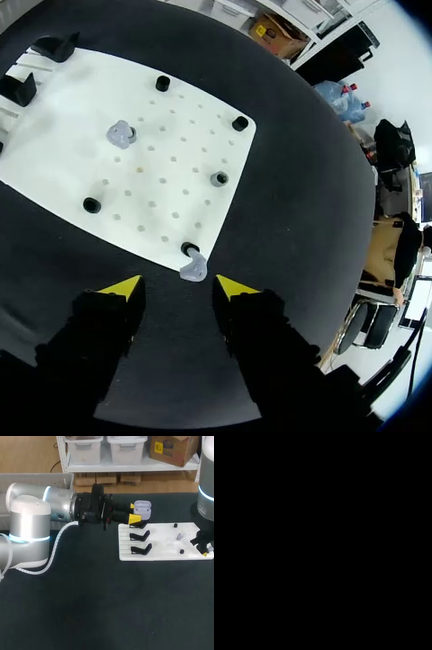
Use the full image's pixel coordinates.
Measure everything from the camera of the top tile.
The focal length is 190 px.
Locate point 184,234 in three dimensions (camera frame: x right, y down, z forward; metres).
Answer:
(-0.025, 0.014, 0.147)

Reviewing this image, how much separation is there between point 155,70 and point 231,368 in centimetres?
33.4

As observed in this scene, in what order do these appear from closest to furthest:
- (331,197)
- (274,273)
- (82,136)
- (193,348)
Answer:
(82,136) → (193,348) → (274,273) → (331,197)

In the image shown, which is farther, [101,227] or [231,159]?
[231,159]

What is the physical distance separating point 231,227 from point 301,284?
12.7 cm

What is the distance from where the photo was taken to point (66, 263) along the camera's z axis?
11.3 centimetres

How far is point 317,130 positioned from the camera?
0.229 meters

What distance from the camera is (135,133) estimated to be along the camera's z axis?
12.2 cm

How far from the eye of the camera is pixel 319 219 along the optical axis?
0.221 metres

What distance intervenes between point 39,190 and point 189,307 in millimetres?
160

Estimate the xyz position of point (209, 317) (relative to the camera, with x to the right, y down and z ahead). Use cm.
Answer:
(-0.3, 9.6, 16.1)

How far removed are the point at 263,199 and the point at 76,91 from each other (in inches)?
8.10

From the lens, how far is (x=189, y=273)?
4.52 inches

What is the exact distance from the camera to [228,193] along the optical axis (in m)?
0.163

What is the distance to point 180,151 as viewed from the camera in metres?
0.146

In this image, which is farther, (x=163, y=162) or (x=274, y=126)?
(x=274, y=126)

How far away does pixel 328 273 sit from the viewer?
9.30 inches
